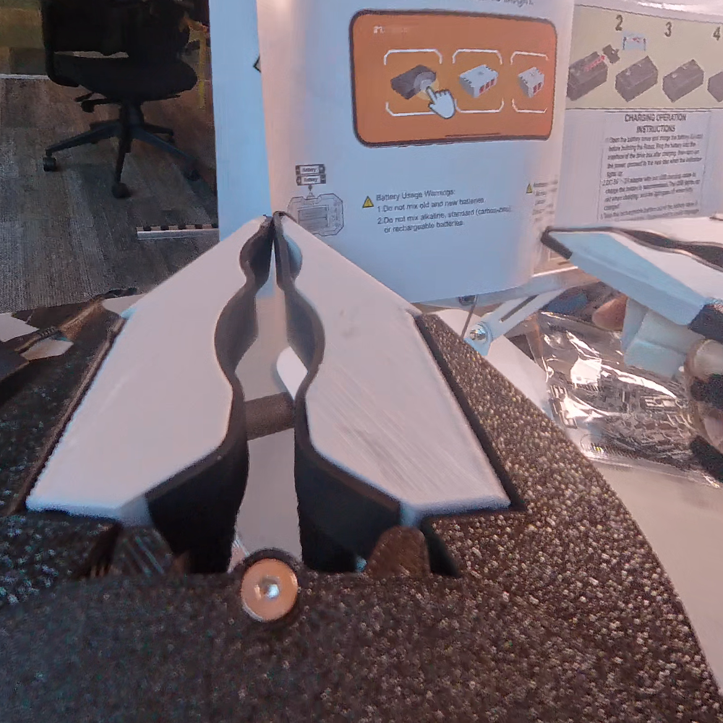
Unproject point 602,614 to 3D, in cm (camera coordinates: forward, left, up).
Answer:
(6.5, -2.5, -2.6)

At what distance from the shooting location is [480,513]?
0.071 metres

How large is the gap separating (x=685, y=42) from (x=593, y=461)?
0.928 feet

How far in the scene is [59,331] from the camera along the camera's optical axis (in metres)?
0.367

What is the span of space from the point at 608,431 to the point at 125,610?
0.429m

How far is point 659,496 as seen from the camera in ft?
1.346

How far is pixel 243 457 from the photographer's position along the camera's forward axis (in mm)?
77

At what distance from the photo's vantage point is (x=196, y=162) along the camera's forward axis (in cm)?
213.6

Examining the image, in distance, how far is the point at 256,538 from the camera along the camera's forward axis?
0.305 m

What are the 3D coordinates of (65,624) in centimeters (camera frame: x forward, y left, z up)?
(5.0, 3.0, -2.6)

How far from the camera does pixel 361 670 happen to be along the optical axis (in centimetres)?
5.3

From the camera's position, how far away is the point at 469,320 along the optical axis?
19.75 inches

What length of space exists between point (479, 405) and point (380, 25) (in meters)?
0.131

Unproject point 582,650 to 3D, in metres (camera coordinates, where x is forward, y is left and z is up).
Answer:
(0.058, -0.020, -0.027)

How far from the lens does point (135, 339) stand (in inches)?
3.39
